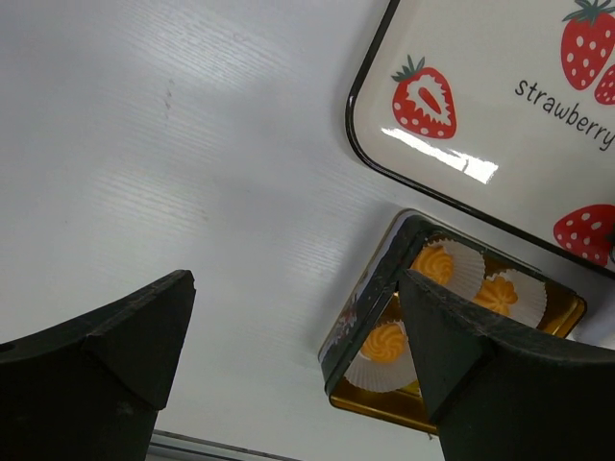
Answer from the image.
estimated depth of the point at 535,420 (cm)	6
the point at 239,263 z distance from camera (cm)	31
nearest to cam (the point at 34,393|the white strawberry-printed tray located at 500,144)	point at 34,393
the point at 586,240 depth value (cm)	35
